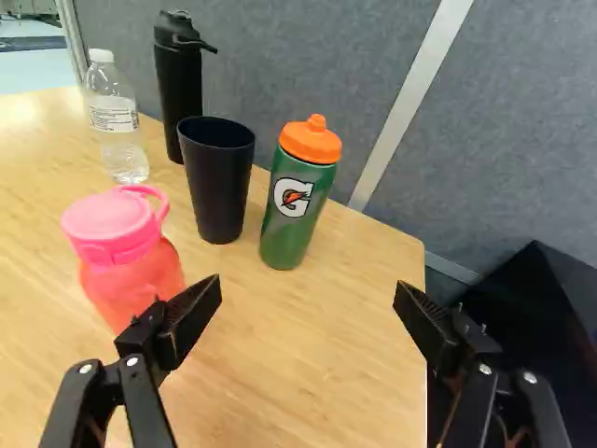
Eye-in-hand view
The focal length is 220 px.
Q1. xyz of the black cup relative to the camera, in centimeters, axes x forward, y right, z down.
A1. (27.8, -10.2, -7.1)

